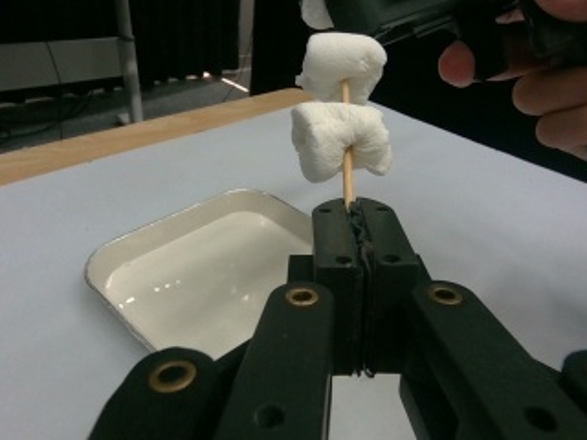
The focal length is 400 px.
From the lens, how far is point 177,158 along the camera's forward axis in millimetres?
398

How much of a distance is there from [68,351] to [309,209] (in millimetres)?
205

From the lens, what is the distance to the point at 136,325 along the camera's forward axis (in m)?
0.231

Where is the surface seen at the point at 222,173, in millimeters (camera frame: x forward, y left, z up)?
(384, 67, 45)

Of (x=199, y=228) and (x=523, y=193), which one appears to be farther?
(x=523, y=193)

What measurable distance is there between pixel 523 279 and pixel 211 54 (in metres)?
2.409

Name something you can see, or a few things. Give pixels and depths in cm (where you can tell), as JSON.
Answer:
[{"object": "shallow metal tray", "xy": [199, 275], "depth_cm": 26.9}, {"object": "thin wooden skewer", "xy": [347, 180]}]

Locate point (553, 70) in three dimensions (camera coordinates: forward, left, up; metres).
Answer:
(0.172, -0.116, 0.067)

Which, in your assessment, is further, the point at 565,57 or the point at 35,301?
the point at 35,301

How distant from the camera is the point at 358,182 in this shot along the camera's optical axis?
40.1 centimetres

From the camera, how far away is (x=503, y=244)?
0.339 metres

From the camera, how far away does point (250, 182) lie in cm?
37.7

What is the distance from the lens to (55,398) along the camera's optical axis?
0.641 feet

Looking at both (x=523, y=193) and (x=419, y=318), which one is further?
(x=523, y=193)

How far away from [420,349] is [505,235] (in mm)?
334

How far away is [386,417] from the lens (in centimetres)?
20.3

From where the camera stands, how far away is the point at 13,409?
0.622 feet

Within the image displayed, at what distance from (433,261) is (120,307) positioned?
22.6 cm
